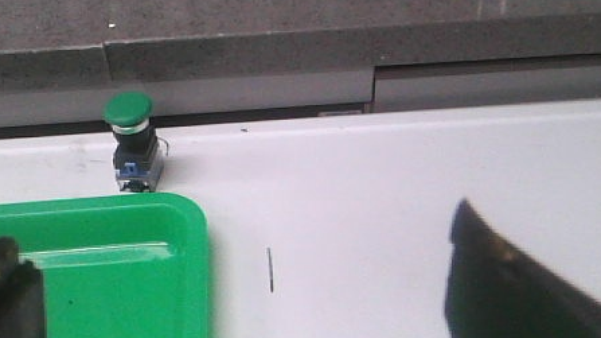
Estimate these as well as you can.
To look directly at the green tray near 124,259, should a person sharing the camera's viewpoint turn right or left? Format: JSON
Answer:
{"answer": "left"}
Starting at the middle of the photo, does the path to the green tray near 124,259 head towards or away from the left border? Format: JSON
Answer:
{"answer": "towards"}
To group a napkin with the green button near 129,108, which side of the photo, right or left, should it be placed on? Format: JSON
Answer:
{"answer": "left"}
